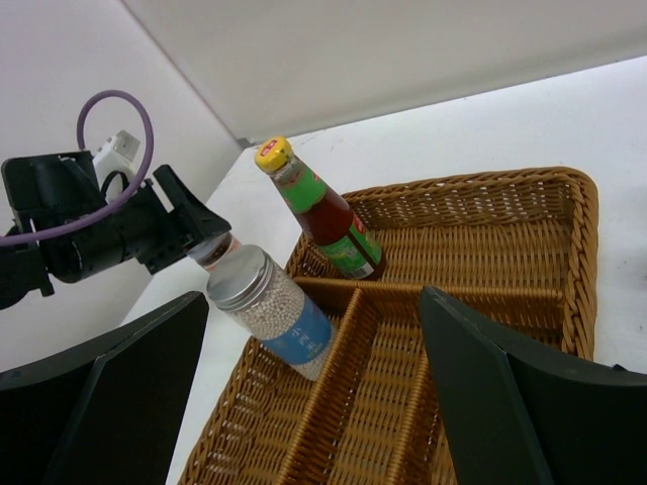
1. camera to the point at (x=98, y=156) distance pls
about 44.1 centimetres
2. What's the additional depth of the point at (x=340, y=126) compared with the point at (x=125, y=357)?
about 63.6 centimetres
3. Can you tell how far the point at (x=495, y=91) is from the camera?
about 54.9 centimetres
4. In this picture, how far from the camera is the point at (x=378, y=347)?
about 38.3 centimetres
5. Depth of the point at (x=469, y=400) from the viewer?
about 9.8 centimetres
6. please estimate depth for the point at (x=176, y=259)
about 47.8 centimetres
7. What's the spatial distance between the point at (x=176, y=259) and the point at (x=340, y=126)?
about 39.8 centimetres
